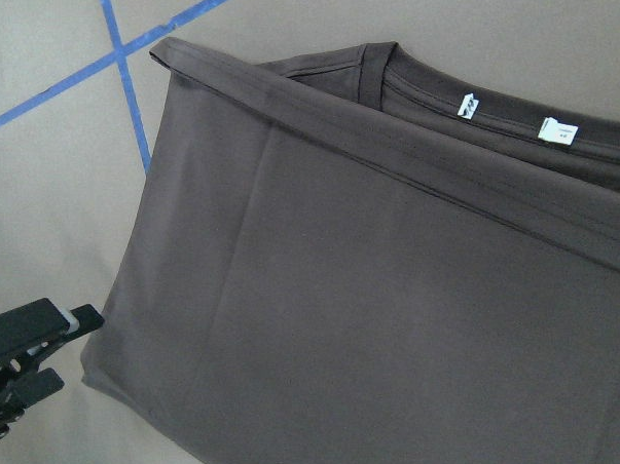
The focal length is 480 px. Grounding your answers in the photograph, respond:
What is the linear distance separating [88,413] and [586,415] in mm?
403

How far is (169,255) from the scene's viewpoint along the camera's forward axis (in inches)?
15.41

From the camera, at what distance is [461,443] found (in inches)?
12.21

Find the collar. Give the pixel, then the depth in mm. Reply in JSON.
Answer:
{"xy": [509, 126], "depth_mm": 293}

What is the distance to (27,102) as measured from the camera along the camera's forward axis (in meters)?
0.45

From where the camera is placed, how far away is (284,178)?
349 mm

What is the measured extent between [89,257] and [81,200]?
0.05 meters

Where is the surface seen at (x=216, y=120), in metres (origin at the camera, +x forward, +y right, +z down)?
(0.369, -0.073, -0.087)

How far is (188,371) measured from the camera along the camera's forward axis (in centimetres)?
39.0

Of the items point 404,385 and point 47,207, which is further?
point 47,207

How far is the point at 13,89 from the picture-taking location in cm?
45.4

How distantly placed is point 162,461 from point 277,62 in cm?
34.3

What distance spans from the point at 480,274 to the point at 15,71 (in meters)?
0.46

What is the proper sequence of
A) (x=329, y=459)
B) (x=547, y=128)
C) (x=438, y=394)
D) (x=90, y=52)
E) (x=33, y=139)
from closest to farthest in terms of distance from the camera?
(x=547, y=128) < (x=438, y=394) < (x=329, y=459) < (x=90, y=52) < (x=33, y=139)

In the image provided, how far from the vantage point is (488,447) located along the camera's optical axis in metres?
0.30

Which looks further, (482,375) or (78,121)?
(78,121)

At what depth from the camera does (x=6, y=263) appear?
47.0 centimetres

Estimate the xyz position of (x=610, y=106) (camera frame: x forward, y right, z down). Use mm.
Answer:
(273, 173, -73)
